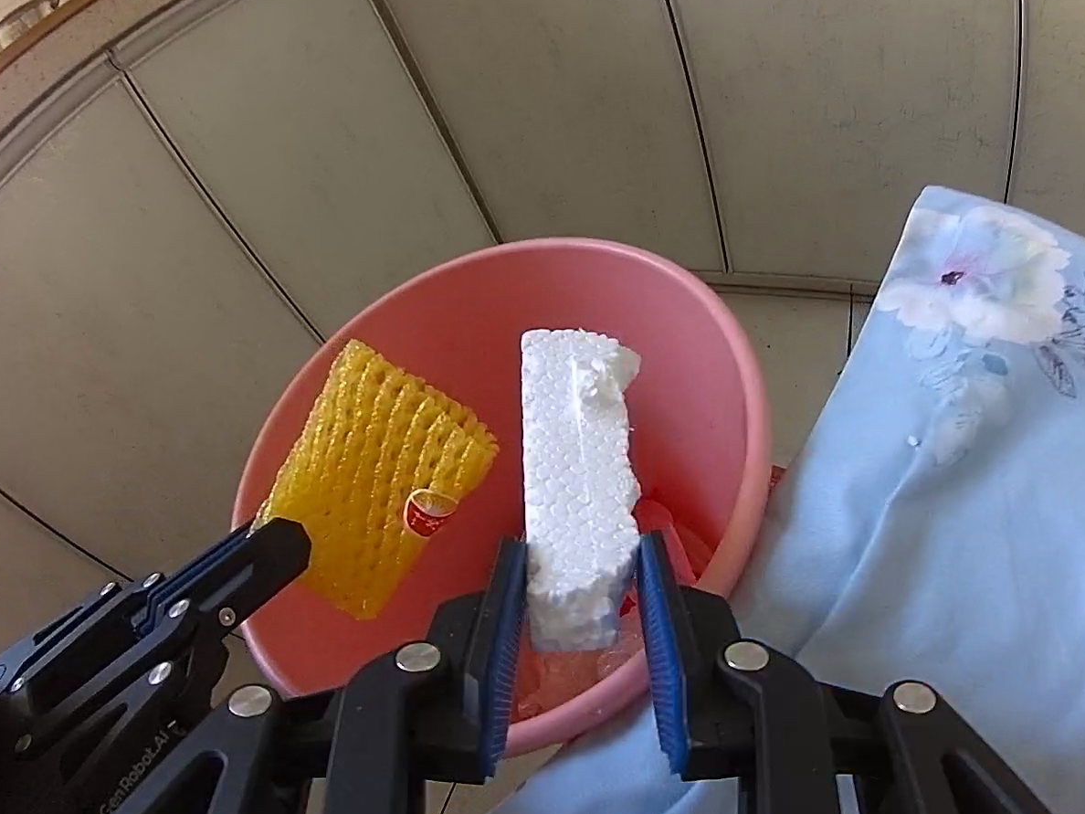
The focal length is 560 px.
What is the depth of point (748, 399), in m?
0.17
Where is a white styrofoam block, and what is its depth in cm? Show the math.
Pixel: (580, 490)
Endpoints: (524, 490), (638, 489)
Size in pixels = √((638 − 524)² + (490 − 489)²) = 114 px
Physical size ≈ 2.7 cm
Depth = focal length × physical size / size in pixels = 560 × 2.7 / 114 = 13.3 cm
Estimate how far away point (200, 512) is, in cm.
49.6
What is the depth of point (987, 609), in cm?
11.8
